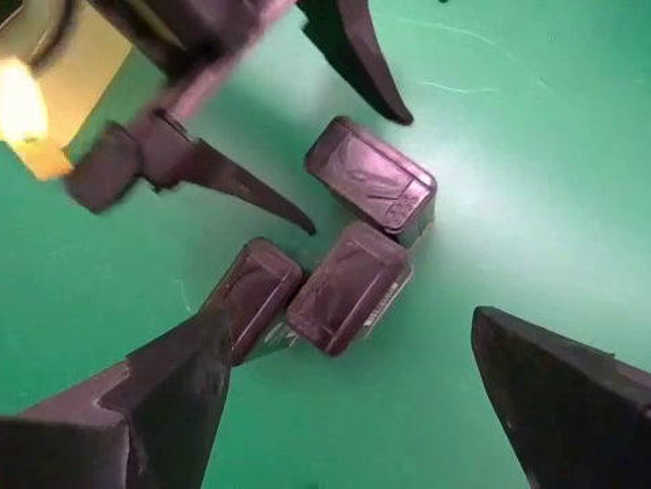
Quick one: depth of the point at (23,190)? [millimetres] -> around 339 millimetres
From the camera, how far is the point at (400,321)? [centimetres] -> around 26.8 centimetres
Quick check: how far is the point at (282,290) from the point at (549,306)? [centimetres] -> around 15.5 centimetres
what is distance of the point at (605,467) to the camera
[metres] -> around 0.067 metres
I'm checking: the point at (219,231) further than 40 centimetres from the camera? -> no
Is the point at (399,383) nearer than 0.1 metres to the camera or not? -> no
